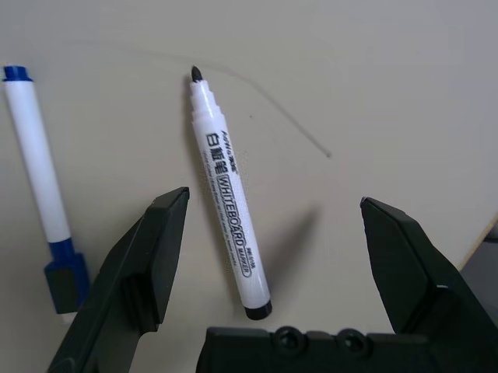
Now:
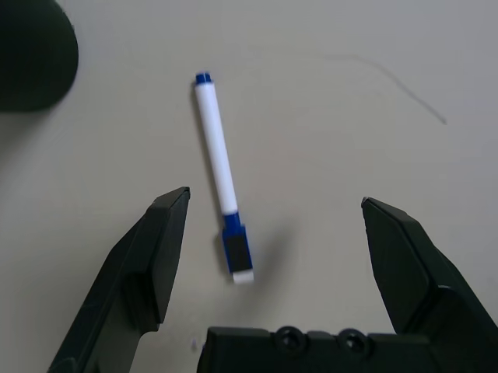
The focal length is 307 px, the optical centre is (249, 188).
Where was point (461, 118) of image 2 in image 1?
[334, 162]
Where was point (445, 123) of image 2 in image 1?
[316, 166]
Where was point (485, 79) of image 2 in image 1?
[362, 120]
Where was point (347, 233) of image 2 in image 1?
[200, 282]
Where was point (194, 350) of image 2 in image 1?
out of view
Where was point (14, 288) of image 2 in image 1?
out of view
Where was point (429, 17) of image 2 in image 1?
[299, 43]
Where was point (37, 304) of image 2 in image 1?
out of view
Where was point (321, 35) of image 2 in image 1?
[165, 53]
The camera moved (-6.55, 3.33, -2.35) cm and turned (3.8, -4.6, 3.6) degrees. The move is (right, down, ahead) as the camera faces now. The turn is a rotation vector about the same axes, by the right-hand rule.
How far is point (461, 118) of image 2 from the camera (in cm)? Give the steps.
Same point in image 1: (334, 162)
Lens distortion: small
Without the rotation = (334, 162) rotated by (-3.8, 4.6, -3.6) degrees = (360, 176)
Disparity in x = 360 - 461 = -101 px
Pixels from centre = 360 - 249 = 111 px
Depth = (focal length · move right - pixels from centre · move ahead) / disparity = (307 · (-6.55) - 111 · (-2.35)) / (-101) = (-2010.85 - (-260.85)) / (-101) = -1750 / (-101) = 17.3 cm
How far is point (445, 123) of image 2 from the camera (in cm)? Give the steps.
Same point in image 1: (316, 166)
Lens distortion: small
Without the rotation = (316, 166) rotated by (-3.8, 4.6, -3.6) degrees = (341, 181)
Disparity in x = 341 - 445 = -104 px
Pixels from centre = 341 - 249 = 92 px
Depth = (focal length · move right - pixels from centre · move ahead) / disparity = (307 · (-6.55) - 92 · (-2.35)) / (-104) = (-2010.85 - (-216.2)) / (-104) = -1794.65 / (-104) = 17.3 cm
